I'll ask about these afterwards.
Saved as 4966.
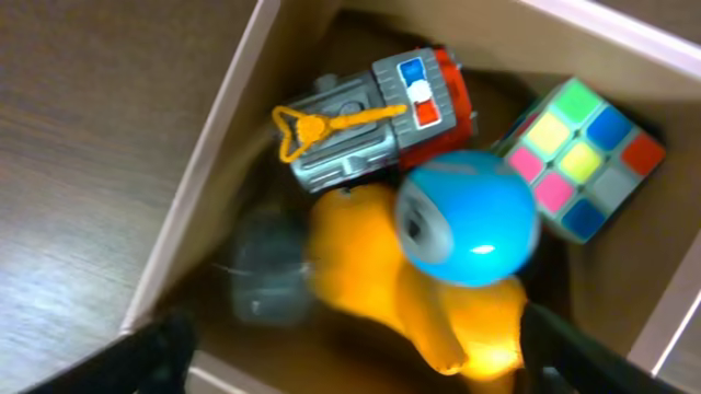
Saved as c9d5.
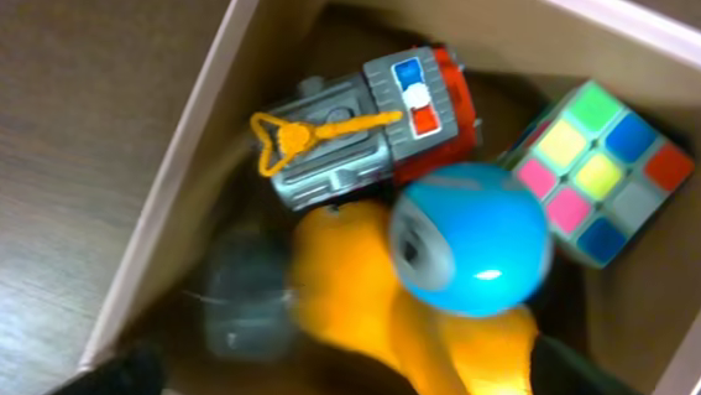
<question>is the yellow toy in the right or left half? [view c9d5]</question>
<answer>right</answer>
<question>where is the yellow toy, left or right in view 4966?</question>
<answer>right</answer>
